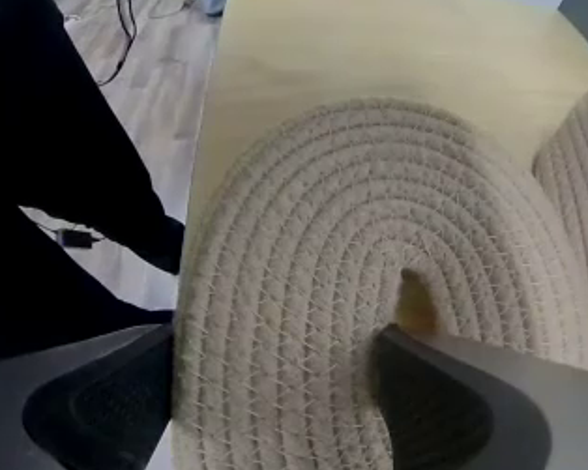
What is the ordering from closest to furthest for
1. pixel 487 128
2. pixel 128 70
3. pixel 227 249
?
pixel 227 249 → pixel 487 128 → pixel 128 70

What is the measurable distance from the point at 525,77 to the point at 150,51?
1335 mm

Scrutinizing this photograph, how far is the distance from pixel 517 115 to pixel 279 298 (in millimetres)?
219

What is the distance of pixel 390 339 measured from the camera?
0.083 meters

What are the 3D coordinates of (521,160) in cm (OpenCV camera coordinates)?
(15.4, -4.5, 15.7)

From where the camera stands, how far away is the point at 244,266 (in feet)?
0.311

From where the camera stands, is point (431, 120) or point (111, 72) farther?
point (111, 72)

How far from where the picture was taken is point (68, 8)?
3.816ft

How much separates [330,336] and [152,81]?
1.188 meters

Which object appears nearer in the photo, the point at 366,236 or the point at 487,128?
the point at 366,236

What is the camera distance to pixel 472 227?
97 mm

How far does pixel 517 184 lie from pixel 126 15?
181.1 cm

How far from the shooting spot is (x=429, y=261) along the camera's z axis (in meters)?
0.098

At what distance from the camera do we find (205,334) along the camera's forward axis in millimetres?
88

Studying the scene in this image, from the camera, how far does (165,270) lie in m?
0.722

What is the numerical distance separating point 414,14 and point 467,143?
20.2 cm

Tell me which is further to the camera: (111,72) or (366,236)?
(111,72)

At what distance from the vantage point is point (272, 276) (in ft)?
0.311

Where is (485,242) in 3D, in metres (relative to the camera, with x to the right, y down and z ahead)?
(0.072, 0.005, 0.096)

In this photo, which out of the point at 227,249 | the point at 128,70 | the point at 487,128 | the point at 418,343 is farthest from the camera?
the point at 128,70

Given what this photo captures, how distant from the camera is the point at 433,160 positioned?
0.100m

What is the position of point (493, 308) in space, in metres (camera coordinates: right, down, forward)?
(0.071, 0.028, 0.091)

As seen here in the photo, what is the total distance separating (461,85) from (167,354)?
24.1 cm
